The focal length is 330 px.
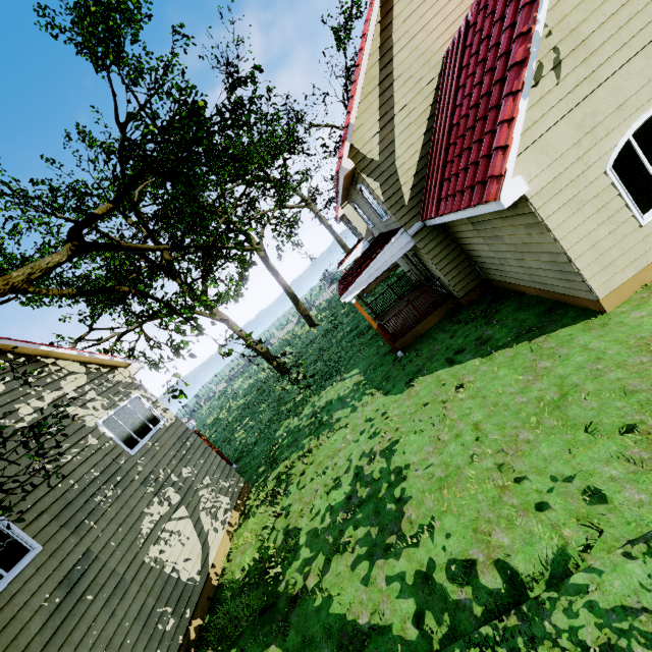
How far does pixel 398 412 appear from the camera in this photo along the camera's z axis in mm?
9258

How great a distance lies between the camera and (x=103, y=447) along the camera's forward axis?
904cm

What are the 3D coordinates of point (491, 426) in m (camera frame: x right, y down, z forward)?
(3.26, 1.98, 6.42)

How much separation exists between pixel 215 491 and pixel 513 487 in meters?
9.48

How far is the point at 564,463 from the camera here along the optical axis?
485cm

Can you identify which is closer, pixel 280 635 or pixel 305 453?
pixel 280 635

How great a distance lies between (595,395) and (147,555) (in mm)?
10313

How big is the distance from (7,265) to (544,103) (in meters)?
34.6

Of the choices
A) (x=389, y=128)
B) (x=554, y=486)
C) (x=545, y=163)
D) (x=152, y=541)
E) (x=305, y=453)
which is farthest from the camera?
(x=305, y=453)

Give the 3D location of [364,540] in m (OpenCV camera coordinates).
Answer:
(0.76, 4.24, 6.45)

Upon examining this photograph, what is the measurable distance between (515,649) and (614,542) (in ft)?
5.39

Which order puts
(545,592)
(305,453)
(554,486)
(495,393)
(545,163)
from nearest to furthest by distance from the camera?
(545,592) → (554,486) → (545,163) → (495,393) → (305,453)

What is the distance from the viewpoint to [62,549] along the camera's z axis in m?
6.87

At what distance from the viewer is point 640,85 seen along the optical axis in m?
5.57

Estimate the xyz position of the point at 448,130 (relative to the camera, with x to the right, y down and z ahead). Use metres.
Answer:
(3.27, -5.19, 8.68)

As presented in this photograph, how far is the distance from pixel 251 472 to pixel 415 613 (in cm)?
1042

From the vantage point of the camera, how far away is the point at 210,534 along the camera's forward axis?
9836 mm

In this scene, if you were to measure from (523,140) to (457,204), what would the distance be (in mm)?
1828

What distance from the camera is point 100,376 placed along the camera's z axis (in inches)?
415

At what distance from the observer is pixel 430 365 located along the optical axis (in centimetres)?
1007

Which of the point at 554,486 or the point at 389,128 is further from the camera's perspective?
the point at 389,128

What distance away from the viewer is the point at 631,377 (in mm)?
5133

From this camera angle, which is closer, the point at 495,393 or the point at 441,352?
the point at 495,393
